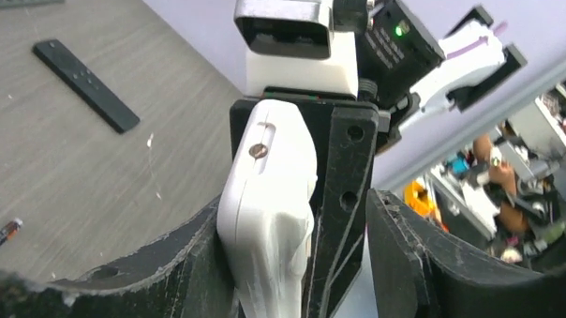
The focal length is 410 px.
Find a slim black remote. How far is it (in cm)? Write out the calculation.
Pixel: (85, 86)
Edge pixels: (40, 41), (132, 128)
Apparent size = √((132 − 40)² + (128 − 41)²) = 127 px
True size ≈ 15.3 cm
Distance from the camera = focal length × true size / apparent size = 410 × 15.3 / 127 = 49.4 cm
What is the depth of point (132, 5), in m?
0.721
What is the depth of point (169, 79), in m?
0.673
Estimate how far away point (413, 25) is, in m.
0.258
